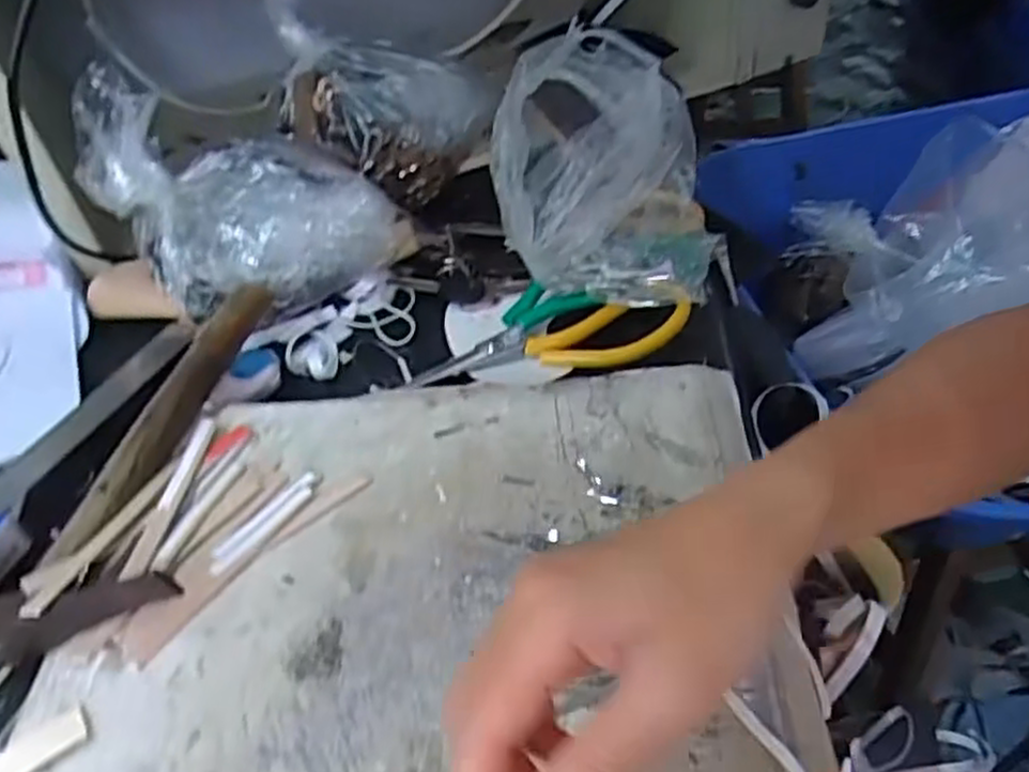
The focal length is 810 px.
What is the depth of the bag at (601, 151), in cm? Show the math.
Endpoints: (601, 28), (603, 301)
Actual span: about 16.5 cm
Apparent span = sqrt((603 - 601)^2 + (301 - 28)^2) = 273 px
Distance from the camera = focal length * actual span / apparent span = 810 * 16.5 / 273 = 49.0 cm
